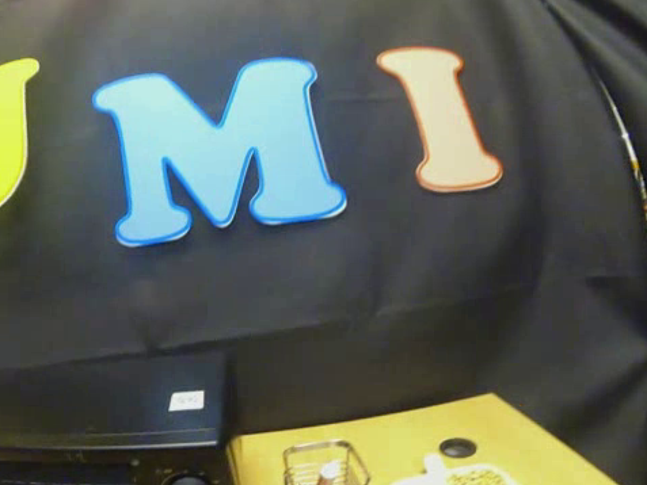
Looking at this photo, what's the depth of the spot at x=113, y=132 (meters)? roughly 0.60 meters
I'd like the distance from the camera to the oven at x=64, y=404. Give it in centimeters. roughly 33 centimeters
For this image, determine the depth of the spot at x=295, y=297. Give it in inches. roughly 25 inches
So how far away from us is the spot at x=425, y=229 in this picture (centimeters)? roughly 69 centimeters
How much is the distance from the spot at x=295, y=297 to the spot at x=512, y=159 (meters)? roughly 0.49 meters
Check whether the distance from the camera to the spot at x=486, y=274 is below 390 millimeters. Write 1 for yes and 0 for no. 0
